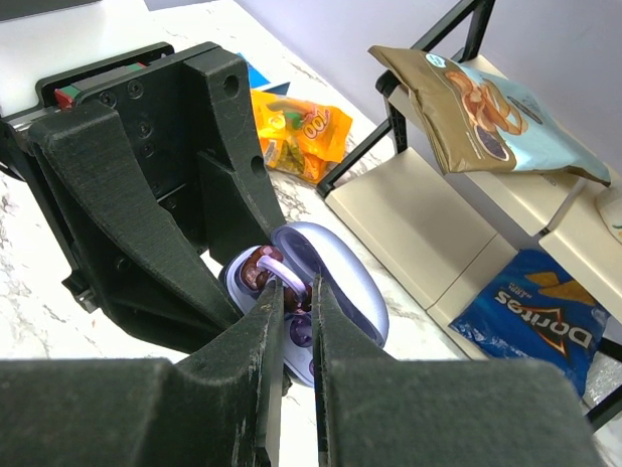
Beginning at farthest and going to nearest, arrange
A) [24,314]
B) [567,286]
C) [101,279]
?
[567,286] → [24,314] → [101,279]

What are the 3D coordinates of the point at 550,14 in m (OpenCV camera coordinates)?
(0.342, -0.313, 0.557)

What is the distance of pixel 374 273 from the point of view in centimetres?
59.7

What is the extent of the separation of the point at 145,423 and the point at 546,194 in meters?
0.51

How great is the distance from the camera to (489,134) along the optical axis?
0.41m

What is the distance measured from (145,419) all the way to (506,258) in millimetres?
742

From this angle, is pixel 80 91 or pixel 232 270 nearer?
pixel 80 91

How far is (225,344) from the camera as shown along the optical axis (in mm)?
87

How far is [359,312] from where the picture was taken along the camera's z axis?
0.481ft

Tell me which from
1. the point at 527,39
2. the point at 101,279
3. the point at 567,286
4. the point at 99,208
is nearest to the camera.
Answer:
the point at 99,208

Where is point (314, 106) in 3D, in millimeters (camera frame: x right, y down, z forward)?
(6, -204, 635)

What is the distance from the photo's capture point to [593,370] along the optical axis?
616 millimetres

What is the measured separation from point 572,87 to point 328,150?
1.237ft

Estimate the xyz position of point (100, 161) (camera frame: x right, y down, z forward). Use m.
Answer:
(-0.060, -0.020, 0.112)

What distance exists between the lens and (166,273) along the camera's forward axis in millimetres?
132

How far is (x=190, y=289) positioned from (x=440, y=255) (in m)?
0.56

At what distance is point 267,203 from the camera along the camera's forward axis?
0.533 ft

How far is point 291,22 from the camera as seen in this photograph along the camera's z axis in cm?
82.7

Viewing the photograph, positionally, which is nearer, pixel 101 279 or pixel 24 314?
pixel 101 279

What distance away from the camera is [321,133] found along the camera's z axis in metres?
0.65

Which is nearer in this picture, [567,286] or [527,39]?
[527,39]

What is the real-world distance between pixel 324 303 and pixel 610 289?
1.356 ft

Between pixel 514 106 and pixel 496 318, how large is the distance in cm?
29.1
